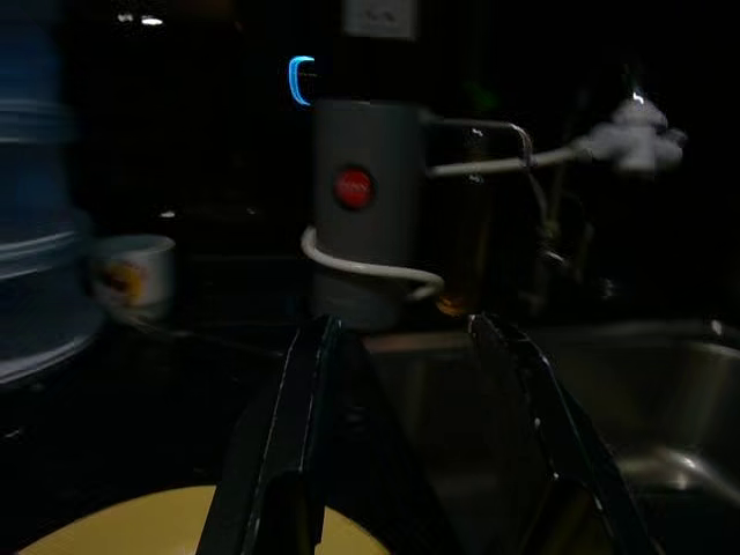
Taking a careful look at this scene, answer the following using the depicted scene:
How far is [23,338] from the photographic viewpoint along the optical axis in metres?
0.411

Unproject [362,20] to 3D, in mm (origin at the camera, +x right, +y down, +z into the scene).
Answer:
(-19, -290, 549)

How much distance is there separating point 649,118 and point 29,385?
58.4 centimetres

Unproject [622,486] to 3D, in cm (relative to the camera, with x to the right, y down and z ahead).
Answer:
(3.4, 3.0, 6.4)

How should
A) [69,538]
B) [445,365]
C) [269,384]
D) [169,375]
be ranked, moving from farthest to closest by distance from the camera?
[445,365], [169,375], [69,538], [269,384]

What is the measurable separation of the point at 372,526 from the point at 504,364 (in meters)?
0.233

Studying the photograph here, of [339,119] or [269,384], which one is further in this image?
[339,119]

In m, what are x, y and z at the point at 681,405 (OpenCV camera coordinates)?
(0.408, 0.185, 0.632)

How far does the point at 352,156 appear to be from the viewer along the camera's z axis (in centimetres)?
46.8

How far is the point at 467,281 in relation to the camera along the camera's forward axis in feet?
1.883

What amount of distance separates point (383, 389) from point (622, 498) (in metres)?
0.371

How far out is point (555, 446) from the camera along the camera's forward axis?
0.225 ft

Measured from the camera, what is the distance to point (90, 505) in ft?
0.902

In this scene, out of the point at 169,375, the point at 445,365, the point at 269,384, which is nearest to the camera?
the point at 269,384

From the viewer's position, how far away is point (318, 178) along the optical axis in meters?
0.496

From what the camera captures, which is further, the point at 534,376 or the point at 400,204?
the point at 400,204

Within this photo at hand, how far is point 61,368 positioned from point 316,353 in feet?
1.411

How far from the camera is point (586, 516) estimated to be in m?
0.063

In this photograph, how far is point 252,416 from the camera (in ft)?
0.244

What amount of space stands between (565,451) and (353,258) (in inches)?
17.03

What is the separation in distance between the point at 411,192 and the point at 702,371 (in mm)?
461

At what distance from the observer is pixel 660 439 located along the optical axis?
0.652 m

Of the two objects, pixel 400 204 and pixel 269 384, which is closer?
pixel 269 384
